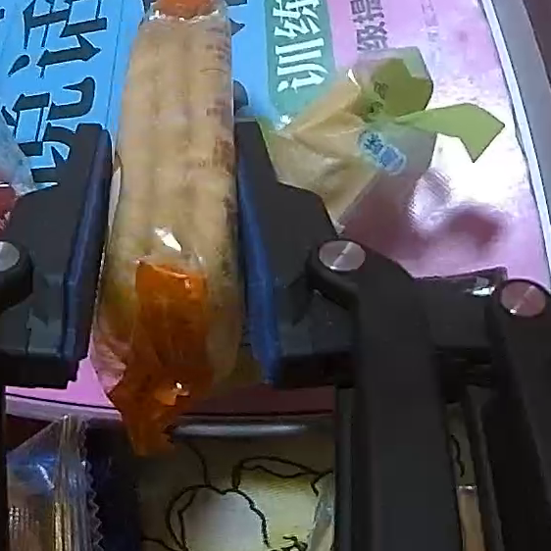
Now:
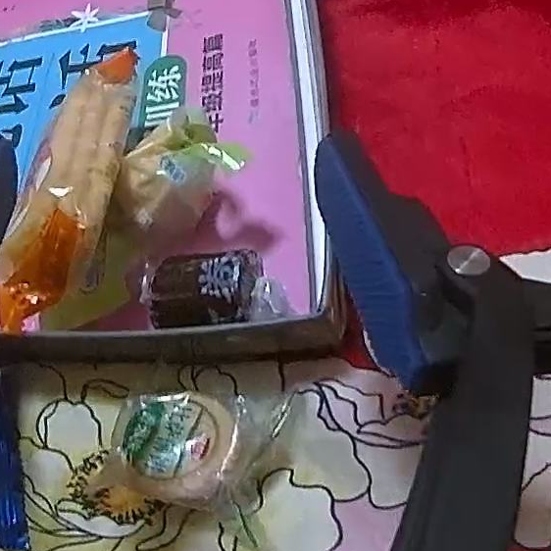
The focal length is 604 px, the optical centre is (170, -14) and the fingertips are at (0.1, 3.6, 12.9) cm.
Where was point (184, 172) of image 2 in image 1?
[402, 154]
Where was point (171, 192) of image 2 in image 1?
[375, 182]
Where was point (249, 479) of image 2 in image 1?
out of view
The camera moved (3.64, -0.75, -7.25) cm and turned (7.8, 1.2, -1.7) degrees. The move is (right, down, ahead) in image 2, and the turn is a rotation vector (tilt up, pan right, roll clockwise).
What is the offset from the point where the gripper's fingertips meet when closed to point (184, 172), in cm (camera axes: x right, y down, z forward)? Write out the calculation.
Same point in image 1: (402, 154)
Lens distortion: large, but it has little effect on this depth
Corrected for the turn = (402, 154) rotated by (-7.8, -1.2, 1.7) degrees = (392, 252)
Parallax in x = 392 - 184 = 208 px
Pixels from centre = 392 - 170 = 222 px
Depth = (focal length · move right - pixels from centre · move ahead) / parallax = (604 · 3.64 - 222 · (-7.25)) / 208 = (2198.56 - (-1609.5)) / 208 = 3808.06 / 208 = 18.3 cm
Right of the camera ≈ 0.5 cm
Down from the camera ≈ 5.8 cm
From the fingertips = (right, down, depth) - fingertips = (0.5, 5.8, 18.3) - (0.1, 3.6, 12.9) = (0.4, 2.2, 5.4) cm
Is that point where the fingertips would close? no
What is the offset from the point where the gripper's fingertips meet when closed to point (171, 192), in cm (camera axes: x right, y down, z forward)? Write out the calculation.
Same point in image 1: (375, 182)
Lens distortion: large, but it has little effect on this depth
Corrected for the turn = (375, 182) rotated by (-7.8, -1.2, 1.7) degrees = (365, 282)
Parallax in x = 365 - 171 = 194 px
Pixels from centre = 365 - 170 = 195 px
Depth = (focal length · move right - pixels from centre · move ahead) / parallax = (604 · 3.64 - 195 · (-7.25)) / 194 = (2198.56 - (-1413.75)) / 194 = 3612.31 / 194 = 18.6 cm
Right of the camera ≈ 0.0 cm
Down from the camera ≈ 6.6 cm
From the fingertips = (right, down, depth) - fingertips = (0.0, 6.6, 18.6) - (0.1, 3.6, 12.9) = (-0.1, 3.0, 5.7) cm
Is that point where the fingertips would close? no
